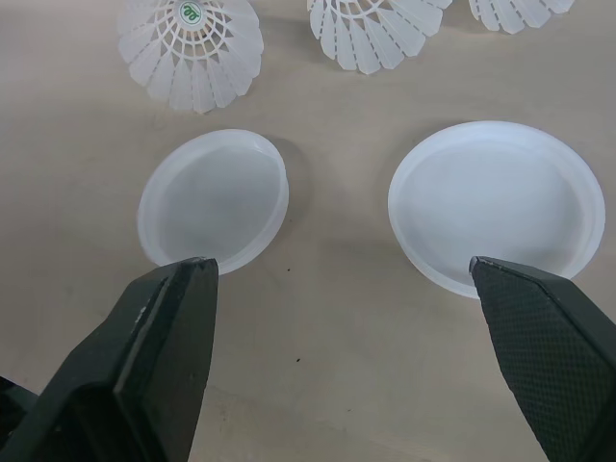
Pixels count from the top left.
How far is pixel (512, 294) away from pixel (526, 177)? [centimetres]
around 6.3 cm

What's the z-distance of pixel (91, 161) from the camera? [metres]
around 0.191 m

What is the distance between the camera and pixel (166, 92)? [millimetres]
around 188 mm

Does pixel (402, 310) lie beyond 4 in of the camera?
yes

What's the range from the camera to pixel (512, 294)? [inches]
around 3.2 in

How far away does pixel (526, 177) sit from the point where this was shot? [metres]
around 0.126 m

